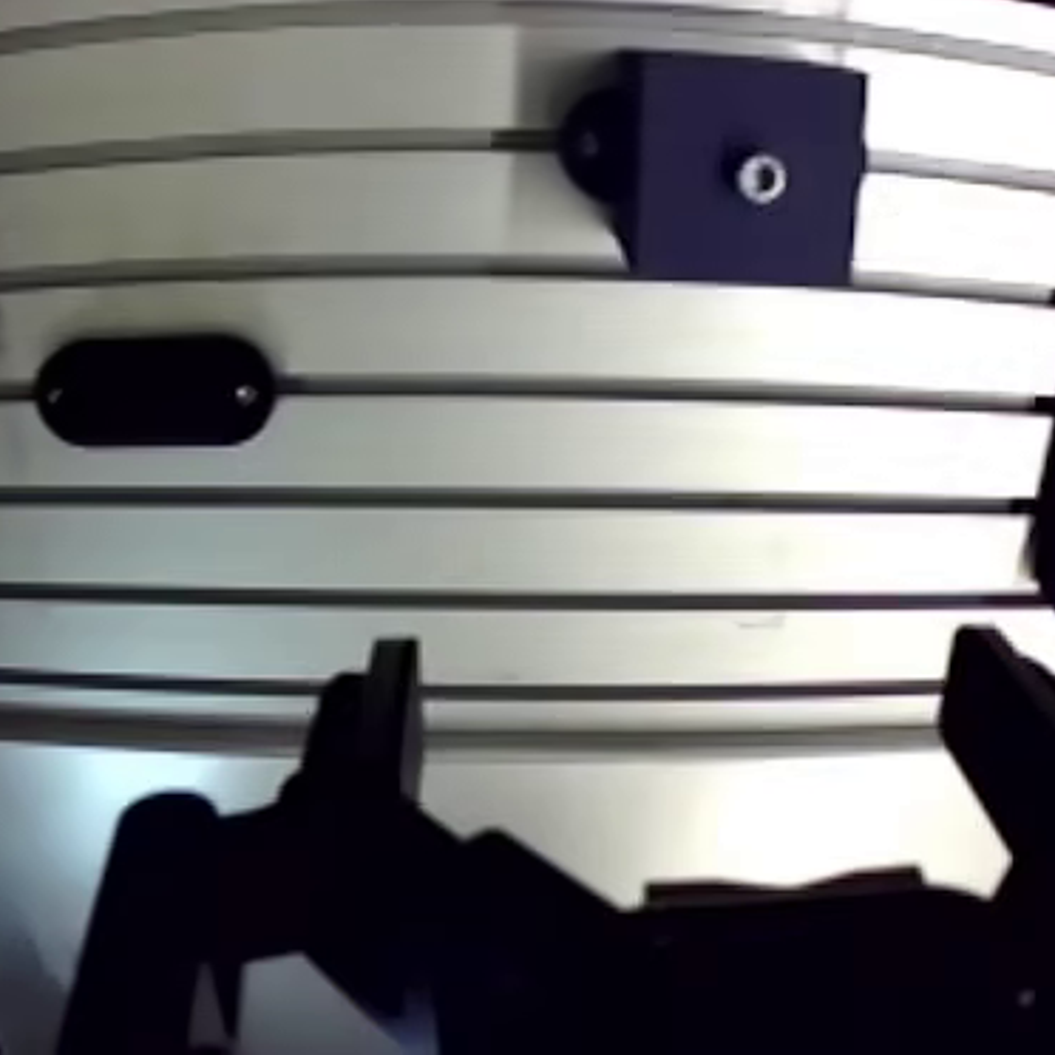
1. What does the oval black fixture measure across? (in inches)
Close to 1.8 inches.
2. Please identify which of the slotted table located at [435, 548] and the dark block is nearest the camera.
Pretty sure it's the dark block.
